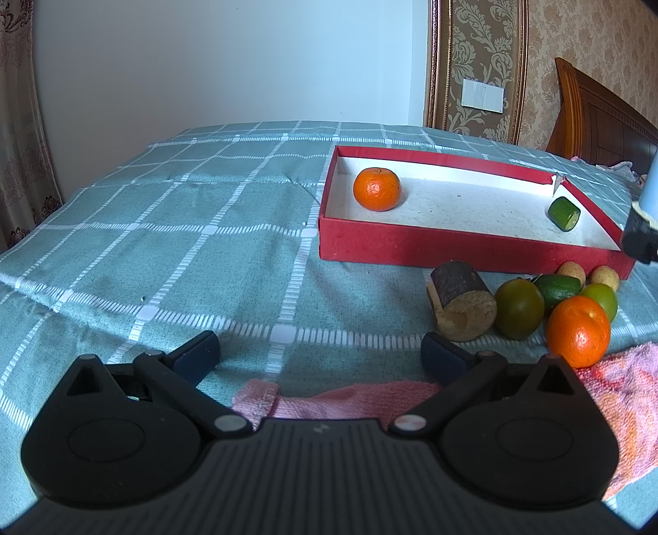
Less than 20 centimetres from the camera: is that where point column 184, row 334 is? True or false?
True.
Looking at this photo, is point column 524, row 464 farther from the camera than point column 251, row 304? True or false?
False.
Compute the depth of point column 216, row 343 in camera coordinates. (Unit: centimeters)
14.2 centimetres.
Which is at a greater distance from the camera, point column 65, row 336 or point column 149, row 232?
Point column 149, row 232.
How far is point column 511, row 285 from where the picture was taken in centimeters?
15.1 centimetres.
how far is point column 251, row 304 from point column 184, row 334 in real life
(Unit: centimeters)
4.5 centimetres.
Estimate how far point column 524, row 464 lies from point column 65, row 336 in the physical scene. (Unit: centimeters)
23.6 centimetres.
